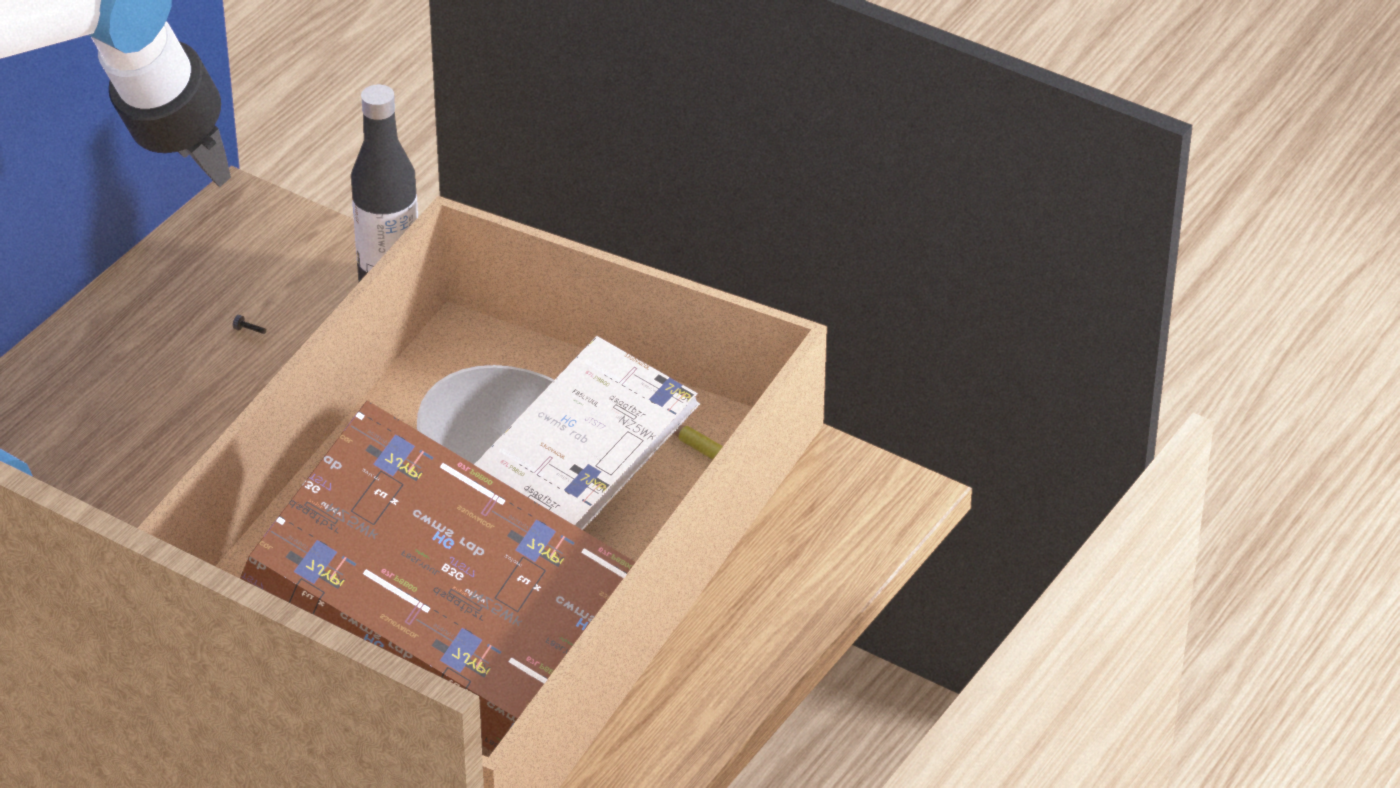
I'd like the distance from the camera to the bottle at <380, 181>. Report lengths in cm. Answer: 345 cm.
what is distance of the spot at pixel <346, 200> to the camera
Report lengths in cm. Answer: It's roughly 476 cm from the lens.
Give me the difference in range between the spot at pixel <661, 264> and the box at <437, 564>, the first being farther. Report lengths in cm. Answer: 85 cm, approximately.
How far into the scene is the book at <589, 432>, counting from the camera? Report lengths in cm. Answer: The book at <589, 432> sits about 330 cm away.
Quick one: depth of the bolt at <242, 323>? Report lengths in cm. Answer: Close to 352 cm.
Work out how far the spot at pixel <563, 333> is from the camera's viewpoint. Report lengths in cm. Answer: Around 351 cm.
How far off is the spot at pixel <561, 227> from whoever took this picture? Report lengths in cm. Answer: Maybe 405 cm.
